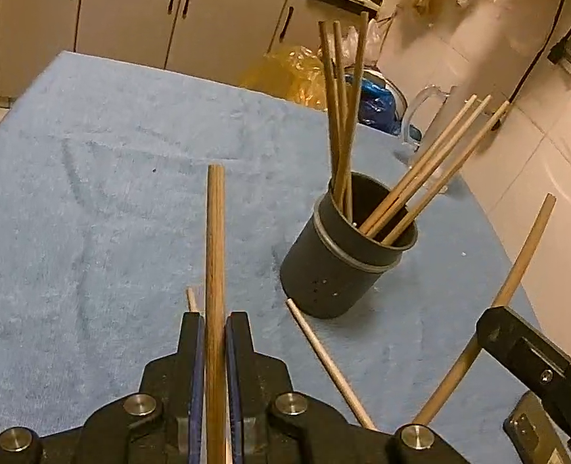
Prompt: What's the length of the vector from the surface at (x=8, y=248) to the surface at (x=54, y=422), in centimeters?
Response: About 14.5 centimeters.

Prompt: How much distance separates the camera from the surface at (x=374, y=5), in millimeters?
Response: About 1337 millimeters.

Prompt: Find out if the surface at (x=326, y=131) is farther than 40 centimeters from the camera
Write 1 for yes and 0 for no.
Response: 1

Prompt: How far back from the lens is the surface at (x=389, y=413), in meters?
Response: About 0.304 meters.

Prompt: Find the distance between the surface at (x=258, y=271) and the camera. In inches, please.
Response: About 14.0 inches.

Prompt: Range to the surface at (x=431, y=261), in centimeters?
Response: About 47.1 centimeters.

